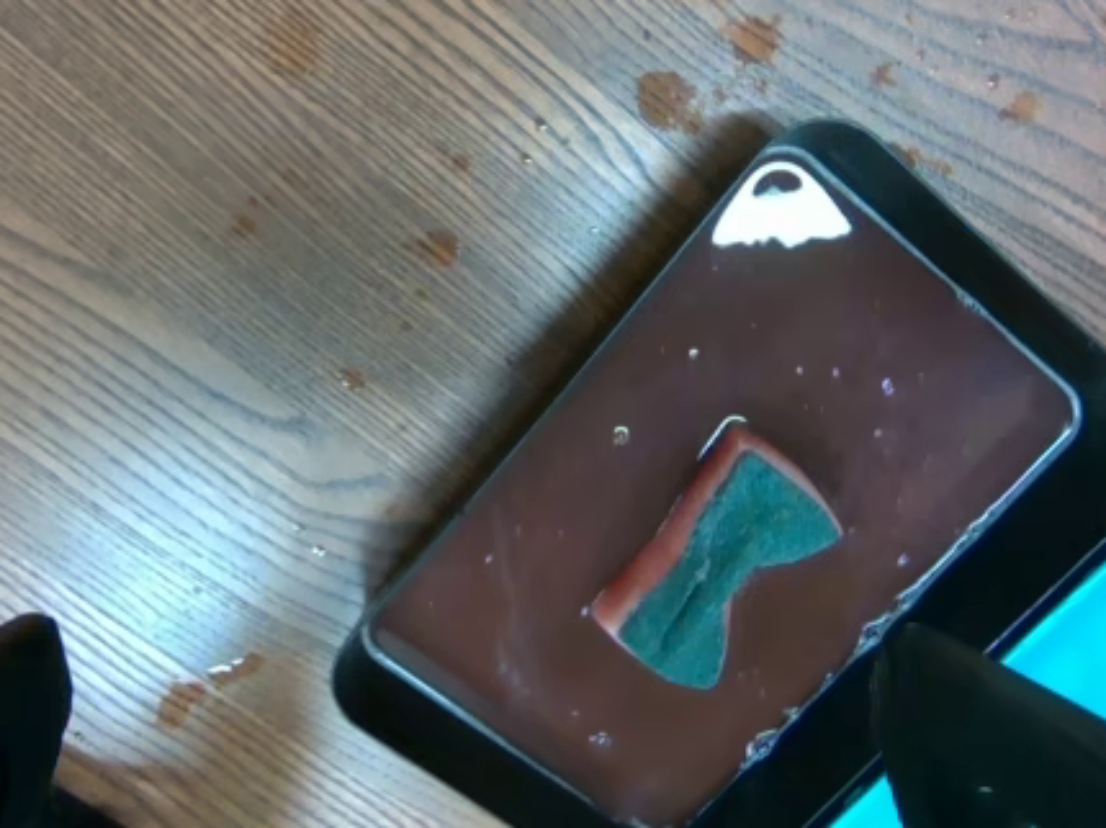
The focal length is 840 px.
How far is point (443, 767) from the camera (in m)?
0.34
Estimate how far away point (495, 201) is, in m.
0.30
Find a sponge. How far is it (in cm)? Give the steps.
Position in the image: (747, 523)
Opposite edges: (636, 657), (793, 467)
Size in the image = √((793 - 636)² + (657 - 467)²) = 246 px
Physical size ≈ 9.5 cm
Distance = focal length × physical size / size in the image = 840 × 9.5 / 246 = 32.4 cm
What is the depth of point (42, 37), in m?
0.29
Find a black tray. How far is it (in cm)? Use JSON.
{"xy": [1096, 484], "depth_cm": 30.4}
